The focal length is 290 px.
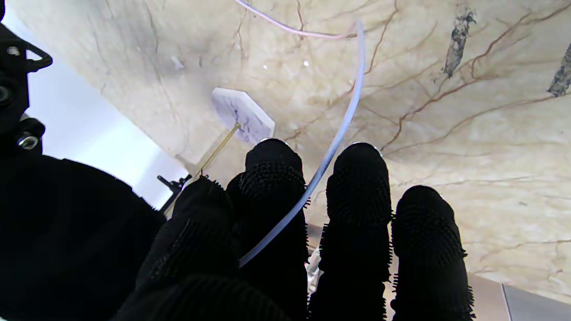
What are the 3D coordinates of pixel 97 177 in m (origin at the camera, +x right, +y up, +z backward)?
(-0.109, -0.010, -0.162)

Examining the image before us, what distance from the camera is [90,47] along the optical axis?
19.48 inches

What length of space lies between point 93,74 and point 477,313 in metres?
0.800

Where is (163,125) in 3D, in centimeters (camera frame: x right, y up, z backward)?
(-26.5, 7.4, -62.2)

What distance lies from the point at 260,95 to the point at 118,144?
134.0 cm

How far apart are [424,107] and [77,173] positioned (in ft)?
0.774

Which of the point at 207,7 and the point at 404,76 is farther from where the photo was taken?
the point at 207,7

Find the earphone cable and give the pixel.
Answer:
[336,140]

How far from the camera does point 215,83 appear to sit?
363mm

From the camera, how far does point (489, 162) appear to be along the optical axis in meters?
0.230

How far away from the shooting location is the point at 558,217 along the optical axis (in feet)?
0.767

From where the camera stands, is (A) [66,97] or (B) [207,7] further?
(A) [66,97]

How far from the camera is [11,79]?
0.441 ft

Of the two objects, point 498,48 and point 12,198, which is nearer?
point 12,198

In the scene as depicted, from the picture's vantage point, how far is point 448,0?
0.162 metres

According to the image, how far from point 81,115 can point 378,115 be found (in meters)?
1.482

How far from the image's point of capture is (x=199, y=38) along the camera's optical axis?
308 millimetres

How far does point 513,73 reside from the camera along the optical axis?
172 mm
